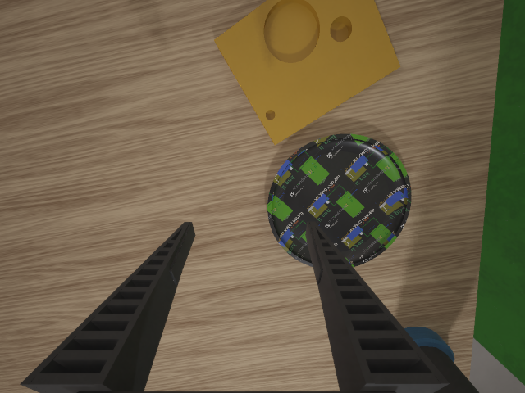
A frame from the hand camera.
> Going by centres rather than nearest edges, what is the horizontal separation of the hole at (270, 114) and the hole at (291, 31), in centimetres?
Approximately 7.3 cm
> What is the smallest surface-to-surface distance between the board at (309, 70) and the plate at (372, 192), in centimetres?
Approximately 1.6 cm
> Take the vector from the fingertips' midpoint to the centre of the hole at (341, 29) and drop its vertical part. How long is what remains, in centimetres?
Approximately 17.2 cm
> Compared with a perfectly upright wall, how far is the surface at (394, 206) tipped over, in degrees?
Approximately 71 deg
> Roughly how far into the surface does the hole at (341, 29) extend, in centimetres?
Approximately 0.9 cm
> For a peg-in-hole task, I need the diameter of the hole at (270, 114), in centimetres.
Approximately 1.0 cm
